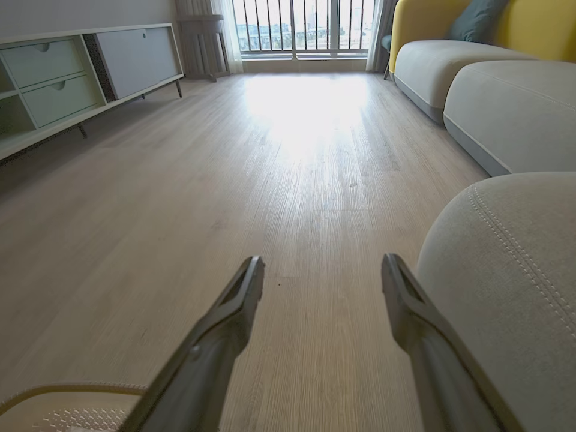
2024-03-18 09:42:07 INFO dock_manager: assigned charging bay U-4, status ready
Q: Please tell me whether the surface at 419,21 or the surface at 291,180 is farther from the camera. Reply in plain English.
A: The farther one is the surface at 419,21.
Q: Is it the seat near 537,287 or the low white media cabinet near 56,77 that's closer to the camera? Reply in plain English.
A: That's the seat.
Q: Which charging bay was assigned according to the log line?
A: U-4
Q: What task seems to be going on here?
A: Unclear; perhaps moving through a living room.
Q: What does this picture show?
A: An open gripper faces a bright living room with a wood-look floor, a low cabinet on the left, a grey and yellow sofa on the right, and a large window with a railing at the far end.
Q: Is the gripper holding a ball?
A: No, it's empty.
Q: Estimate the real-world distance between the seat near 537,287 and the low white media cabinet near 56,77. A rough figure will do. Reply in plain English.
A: About 1780 mm, straight-line.
